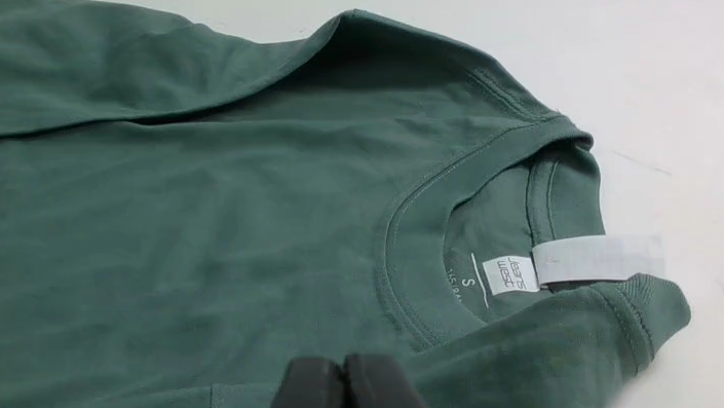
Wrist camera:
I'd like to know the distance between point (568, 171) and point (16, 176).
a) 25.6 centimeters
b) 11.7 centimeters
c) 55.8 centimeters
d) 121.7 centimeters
a
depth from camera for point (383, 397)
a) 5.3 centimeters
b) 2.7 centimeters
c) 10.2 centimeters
c
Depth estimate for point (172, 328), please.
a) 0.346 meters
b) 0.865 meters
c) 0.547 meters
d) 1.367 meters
a
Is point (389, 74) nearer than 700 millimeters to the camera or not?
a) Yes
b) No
a
